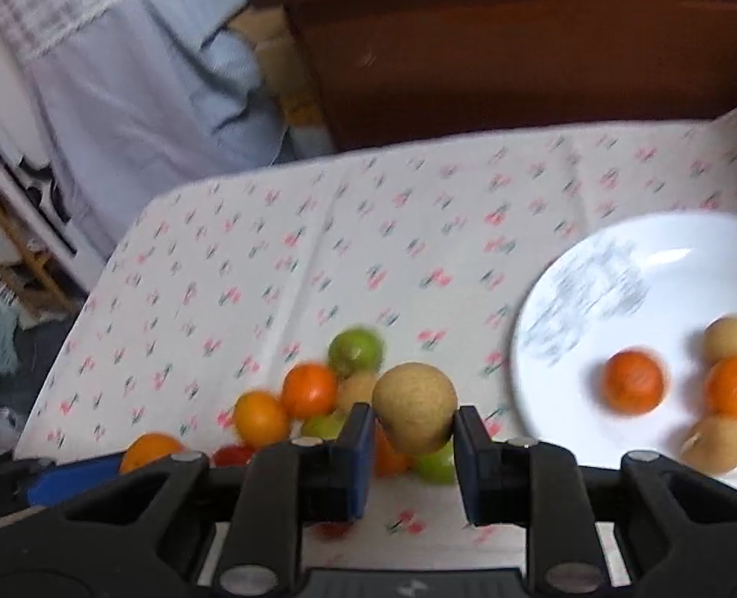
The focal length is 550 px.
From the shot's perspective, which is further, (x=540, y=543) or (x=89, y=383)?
(x=89, y=383)

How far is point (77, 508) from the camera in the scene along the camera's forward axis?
72 millimetres

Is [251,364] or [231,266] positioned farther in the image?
[231,266]

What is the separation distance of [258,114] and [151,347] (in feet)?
1.480

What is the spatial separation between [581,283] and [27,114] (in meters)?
0.876

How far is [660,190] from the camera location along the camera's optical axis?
34.2 cm

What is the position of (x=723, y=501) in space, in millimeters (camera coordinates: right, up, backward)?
(53, -31, -67)

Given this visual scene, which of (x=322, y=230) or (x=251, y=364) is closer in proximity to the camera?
(x=251, y=364)

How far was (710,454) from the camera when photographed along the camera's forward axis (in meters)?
0.195

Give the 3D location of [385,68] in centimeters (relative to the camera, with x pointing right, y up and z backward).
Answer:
(1.3, 20.7, -47.0)

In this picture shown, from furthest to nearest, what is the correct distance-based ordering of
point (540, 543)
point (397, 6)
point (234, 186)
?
1. point (234, 186)
2. point (397, 6)
3. point (540, 543)

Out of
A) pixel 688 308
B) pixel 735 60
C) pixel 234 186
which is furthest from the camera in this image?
pixel 234 186

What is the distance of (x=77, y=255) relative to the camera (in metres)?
0.936

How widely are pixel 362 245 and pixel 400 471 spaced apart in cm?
18.1

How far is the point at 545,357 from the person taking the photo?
0.272 m

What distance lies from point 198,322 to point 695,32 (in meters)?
0.435

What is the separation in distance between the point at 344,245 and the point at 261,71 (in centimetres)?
40.4

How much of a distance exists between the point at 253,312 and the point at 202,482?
0.977 feet

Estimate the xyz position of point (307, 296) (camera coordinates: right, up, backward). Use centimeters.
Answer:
(-4.2, 0.2, -37.6)

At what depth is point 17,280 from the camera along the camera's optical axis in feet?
3.361

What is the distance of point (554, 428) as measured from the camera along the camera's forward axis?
242 millimetres

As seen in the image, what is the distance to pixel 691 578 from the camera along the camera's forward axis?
1.97 inches

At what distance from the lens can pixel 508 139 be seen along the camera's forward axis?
1.393ft
